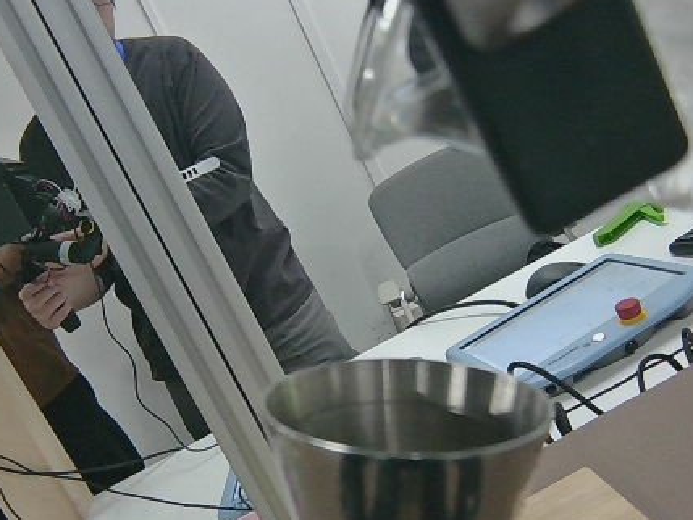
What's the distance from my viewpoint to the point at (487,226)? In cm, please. 212
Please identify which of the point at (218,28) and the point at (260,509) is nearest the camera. point at (260,509)
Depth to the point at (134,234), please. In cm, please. 49
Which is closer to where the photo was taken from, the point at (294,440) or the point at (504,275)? point at (294,440)
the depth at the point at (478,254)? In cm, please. 209
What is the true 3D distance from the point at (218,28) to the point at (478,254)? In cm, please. 107
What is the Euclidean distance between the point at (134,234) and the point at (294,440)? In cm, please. 31
